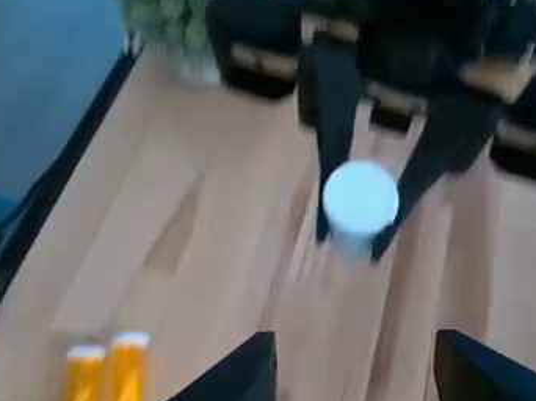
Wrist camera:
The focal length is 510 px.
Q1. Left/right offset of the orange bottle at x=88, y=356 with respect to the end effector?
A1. Left by 0.184 meters.

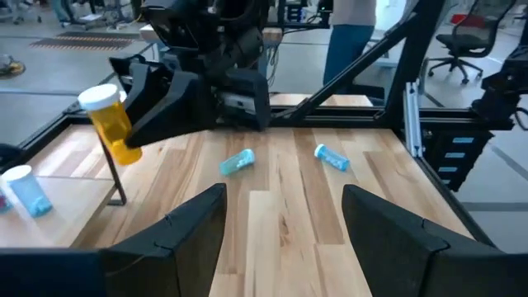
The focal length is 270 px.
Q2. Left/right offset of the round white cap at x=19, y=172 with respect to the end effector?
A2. Left by 0.294 meters.

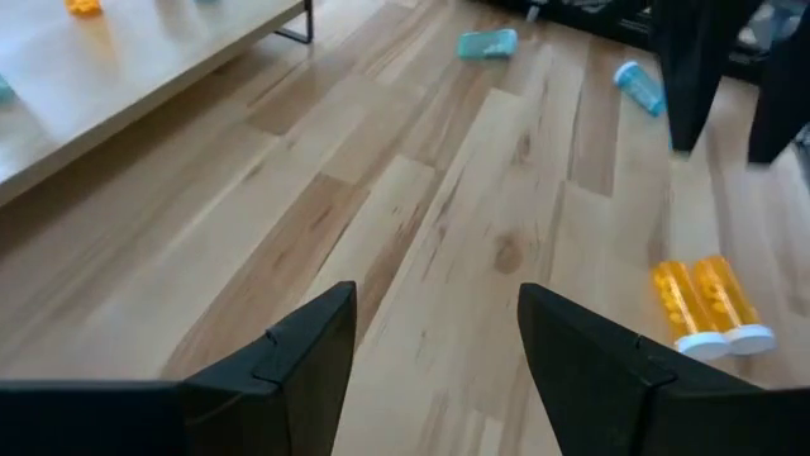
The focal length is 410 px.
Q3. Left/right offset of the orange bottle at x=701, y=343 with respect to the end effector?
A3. Right by 0.164 meters.

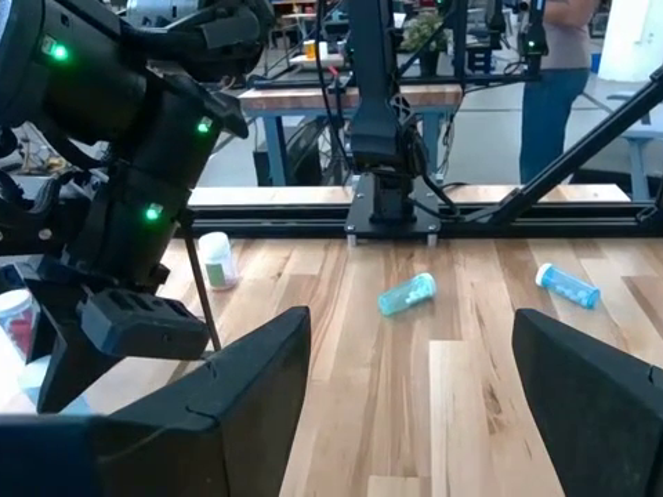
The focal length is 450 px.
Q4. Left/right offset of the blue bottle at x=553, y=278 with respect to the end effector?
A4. Right by 0.176 meters.

